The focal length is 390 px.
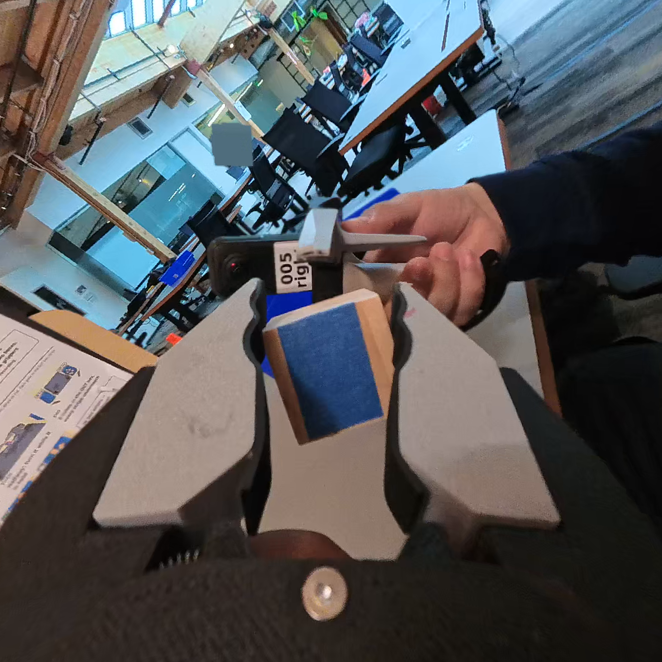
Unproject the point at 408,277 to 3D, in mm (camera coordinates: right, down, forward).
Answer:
(45, -32, 227)

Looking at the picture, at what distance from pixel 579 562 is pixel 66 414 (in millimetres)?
608

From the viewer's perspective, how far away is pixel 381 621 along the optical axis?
4.8 centimetres

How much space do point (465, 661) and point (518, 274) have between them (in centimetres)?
29.1

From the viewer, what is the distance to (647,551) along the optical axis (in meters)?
0.059

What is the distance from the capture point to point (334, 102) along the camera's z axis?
3.011 metres

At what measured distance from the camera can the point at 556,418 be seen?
3.18 inches

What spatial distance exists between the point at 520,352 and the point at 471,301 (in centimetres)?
13.6

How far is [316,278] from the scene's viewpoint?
25.4 cm

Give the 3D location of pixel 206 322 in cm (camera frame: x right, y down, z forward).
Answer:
(-3.4, -0.3, 10.8)

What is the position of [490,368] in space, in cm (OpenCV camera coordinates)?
(3.8, 0.9, 9.3)

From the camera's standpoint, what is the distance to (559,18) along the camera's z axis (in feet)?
9.831

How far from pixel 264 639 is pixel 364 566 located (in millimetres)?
15

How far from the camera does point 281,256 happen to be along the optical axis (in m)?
0.290

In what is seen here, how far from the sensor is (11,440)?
48.4cm

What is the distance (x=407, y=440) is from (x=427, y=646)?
33mm

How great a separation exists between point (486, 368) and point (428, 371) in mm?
14

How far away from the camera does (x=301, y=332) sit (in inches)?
4.77
